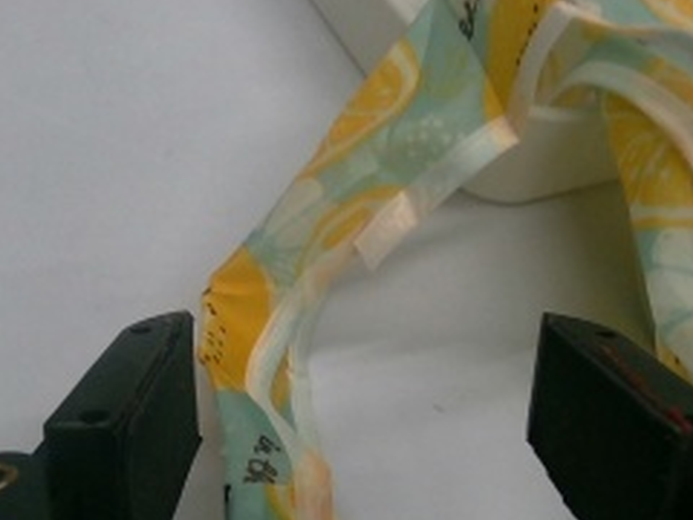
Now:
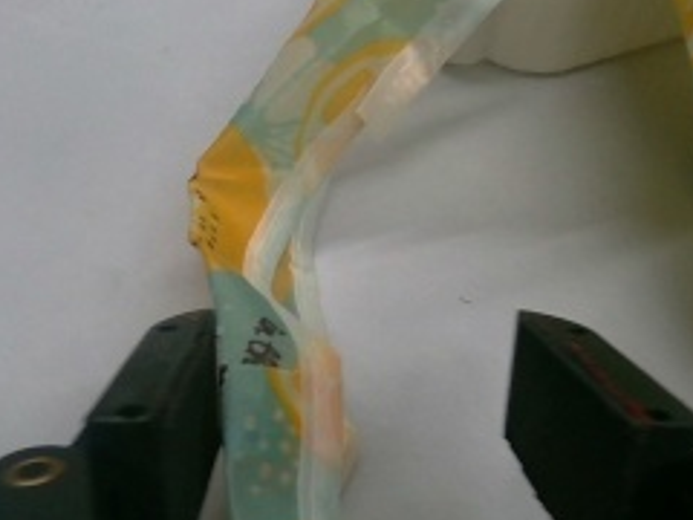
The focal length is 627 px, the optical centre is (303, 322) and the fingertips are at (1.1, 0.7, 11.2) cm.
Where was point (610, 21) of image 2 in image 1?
[563, 169]
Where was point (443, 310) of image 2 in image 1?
[420, 417]
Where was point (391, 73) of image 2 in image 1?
[386, 215]
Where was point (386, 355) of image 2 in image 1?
[371, 457]
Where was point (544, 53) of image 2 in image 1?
[508, 189]
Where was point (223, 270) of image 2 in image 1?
[228, 389]
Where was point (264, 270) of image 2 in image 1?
[264, 376]
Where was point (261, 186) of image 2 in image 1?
[265, 300]
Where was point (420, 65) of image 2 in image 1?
[410, 209]
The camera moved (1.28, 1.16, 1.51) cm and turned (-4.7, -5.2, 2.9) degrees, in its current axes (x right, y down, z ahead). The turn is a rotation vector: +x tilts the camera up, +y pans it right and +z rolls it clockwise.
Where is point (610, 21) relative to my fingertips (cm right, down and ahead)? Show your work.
Match in image 1: (563, 169)
Lens distortion: small
With the camera's turn undone = (563, 169) rotated by (4.7, 5.2, -2.9) degrees = (630, 90)
Disparity in y = 90 - 21 = 69 px
Pixels from centre = 90 - 322 = -232 px
Depth = (focal length * move down - pixels from centre * move ahead) / disparity = (627 * 1.16 - (-232) * 1.51) / 69 = (727.32 - (-350.32)) / 69 = 1077.64 / 69 = 15.6 cm
Right of the camera = (x - centre x) * depth / focal length = (610 - 303) * 15.6 / 627 = 7.6 cm
Down from the camera = (y - centre y) * depth / focal length = (21 - 322) * 15.6 / 627 = -7.5 cm
Offset = (right, down, depth) - fingertips = (7.6, -7.5, 15.6) - (1.1, 0.7, 11.2) = (6.5, -8.2, 4.4) cm
Between the fingers? no
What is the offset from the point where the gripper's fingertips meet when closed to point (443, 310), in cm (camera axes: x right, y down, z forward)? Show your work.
Match in image 1: (420, 417)
Lens distortion: small
With the camera's turn undone = (420, 417) rotated by (4.7, 5.2, -2.9) degrees = (482, 359)
Disparity in y = 359 - 310 = 49 px
Pixels from centre = 359 - 322 = 37 px
Depth = (focal length * move down - pixels from centre * move ahead) / disparity = (627 * 1.16 - 37 * 1.51) / 49 = (727.32 - 55.87) / 49 = 671.45 / 49 = 13.7 cm
Right of the camera = (x - centre x) * depth / focal length = (443 - 303) * 13.7 / 627 = 3.1 cm
Down from the camera = (y - centre y) * depth / focal length = (310 - 322) * 13.7 / 627 = -0.3 cm
Offset = (right, down, depth) - fingertips = (3.1, -0.3, 13.7) - (1.1, 0.7, 11.2) = (2.0, -1.0, 2.5) cm
Between the fingers? no
